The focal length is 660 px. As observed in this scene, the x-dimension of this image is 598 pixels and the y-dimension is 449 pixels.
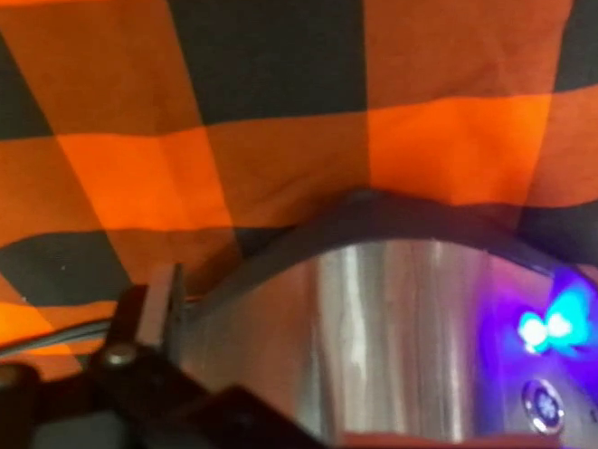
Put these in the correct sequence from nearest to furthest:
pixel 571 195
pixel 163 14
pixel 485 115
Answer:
pixel 163 14, pixel 485 115, pixel 571 195

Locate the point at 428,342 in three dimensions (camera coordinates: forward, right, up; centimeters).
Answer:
(15.5, 2.9, -2.7)

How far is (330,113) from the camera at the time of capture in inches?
6.24

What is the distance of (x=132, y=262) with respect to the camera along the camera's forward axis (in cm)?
20.9

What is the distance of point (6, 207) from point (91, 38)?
0.234 ft

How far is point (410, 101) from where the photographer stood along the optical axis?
0.156 metres

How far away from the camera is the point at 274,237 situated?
19.7 cm

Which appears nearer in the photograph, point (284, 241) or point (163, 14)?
point (163, 14)

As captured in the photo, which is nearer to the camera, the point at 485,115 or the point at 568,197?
the point at 485,115

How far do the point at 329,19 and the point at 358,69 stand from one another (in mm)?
15

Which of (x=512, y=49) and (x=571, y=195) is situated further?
(x=571, y=195)

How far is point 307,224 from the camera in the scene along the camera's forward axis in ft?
0.601

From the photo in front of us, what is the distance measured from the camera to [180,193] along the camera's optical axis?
0.182 meters

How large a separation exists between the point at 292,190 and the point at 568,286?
7.1 cm

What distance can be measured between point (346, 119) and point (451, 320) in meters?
0.053

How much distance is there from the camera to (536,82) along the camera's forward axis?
0.496 ft

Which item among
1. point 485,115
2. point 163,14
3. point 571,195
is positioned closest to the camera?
point 163,14

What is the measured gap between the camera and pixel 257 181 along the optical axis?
0.583 ft

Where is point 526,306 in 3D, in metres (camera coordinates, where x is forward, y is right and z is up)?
(0.164, 0.054, -0.019)

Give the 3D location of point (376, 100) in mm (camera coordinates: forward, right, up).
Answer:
(155, 18, 29)

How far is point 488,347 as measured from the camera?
15.7cm

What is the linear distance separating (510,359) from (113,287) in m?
0.128

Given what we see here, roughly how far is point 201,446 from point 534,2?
106 millimetres
